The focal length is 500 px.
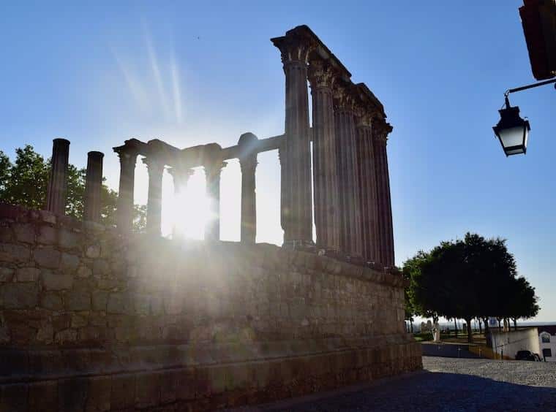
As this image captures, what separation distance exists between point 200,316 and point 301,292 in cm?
343

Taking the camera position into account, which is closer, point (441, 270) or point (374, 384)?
point (374, 384)

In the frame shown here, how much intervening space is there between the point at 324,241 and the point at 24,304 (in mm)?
10775

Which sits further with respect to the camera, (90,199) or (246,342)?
(90,199)

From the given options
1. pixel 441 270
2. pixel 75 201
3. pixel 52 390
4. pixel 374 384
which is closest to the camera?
pixel 52 390

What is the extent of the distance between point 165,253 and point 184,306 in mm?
944

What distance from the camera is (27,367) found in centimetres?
559

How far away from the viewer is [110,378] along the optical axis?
6.35 meters

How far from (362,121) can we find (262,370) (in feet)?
45.0

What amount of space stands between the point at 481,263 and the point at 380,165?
26842 millimetres

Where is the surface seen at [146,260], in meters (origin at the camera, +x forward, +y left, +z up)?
(7.48, 1.96, -0.82)

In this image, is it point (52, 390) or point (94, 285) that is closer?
point (52, 390)

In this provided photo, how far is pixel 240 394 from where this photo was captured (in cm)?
862

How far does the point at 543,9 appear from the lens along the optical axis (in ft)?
17.5

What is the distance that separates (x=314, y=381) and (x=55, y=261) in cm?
667

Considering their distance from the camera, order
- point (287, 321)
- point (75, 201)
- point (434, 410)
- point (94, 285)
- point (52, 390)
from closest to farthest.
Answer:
point (52, 390)
point (94, 285)
point (434, 410)
point (287, 321)
point (75, 201)

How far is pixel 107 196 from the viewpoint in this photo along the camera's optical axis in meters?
34.8

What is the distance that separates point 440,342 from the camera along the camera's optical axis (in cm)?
3994

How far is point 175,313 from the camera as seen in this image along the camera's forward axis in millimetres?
7891

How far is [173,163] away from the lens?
20859 mm

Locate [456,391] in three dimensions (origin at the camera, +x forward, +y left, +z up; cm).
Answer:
(1196, -426, -444)

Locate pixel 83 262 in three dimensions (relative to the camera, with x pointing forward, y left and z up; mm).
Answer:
(6551, 2556, -743)

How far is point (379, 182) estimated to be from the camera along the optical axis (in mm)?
21781
